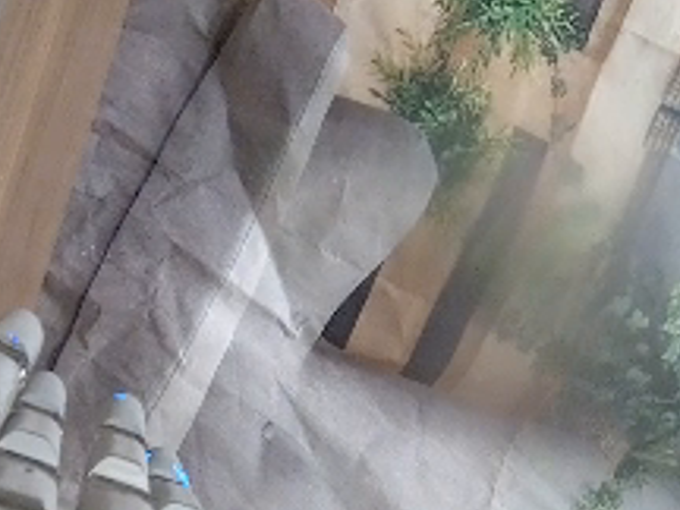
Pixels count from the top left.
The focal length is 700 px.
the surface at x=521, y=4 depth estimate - 58.9 cm
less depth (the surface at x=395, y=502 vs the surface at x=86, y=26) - the surface at x=86, y=26
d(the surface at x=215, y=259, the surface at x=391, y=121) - 15.9 cm
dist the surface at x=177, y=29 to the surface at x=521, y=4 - 25.3 cm
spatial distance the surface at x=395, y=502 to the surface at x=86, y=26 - 38.6 cm
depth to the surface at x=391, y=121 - 55.3 cm
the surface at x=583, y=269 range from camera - 57.4 cm
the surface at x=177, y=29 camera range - 54.7 cm
